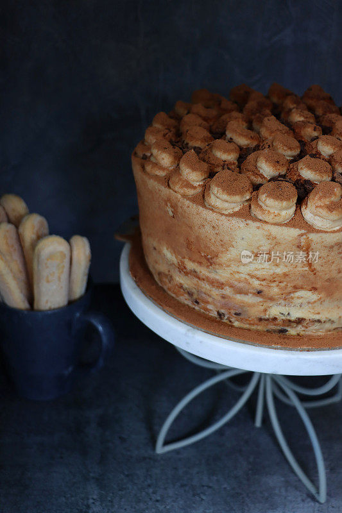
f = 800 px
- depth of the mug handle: 31 in
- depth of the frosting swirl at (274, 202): 24 in
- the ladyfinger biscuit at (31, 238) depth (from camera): 30 in
